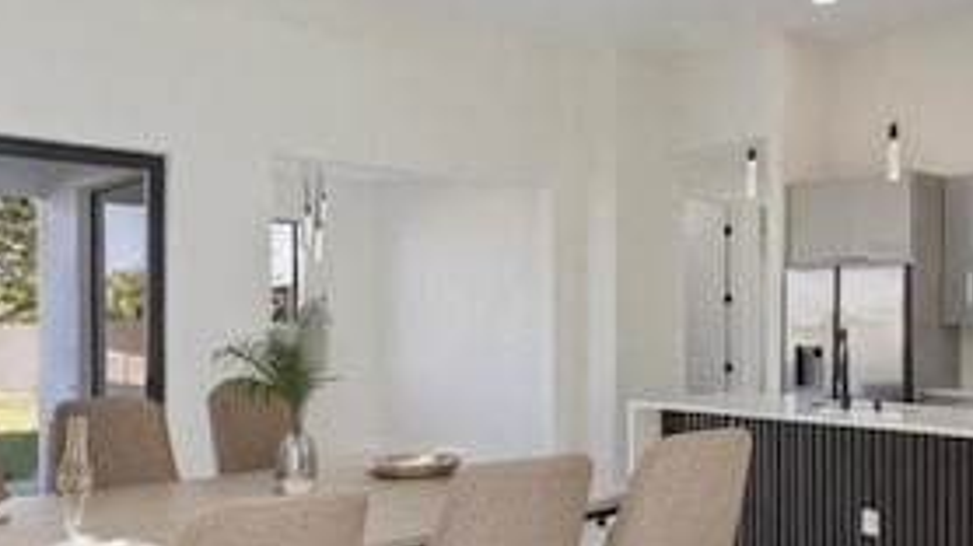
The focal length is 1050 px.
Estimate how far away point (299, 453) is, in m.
2.820
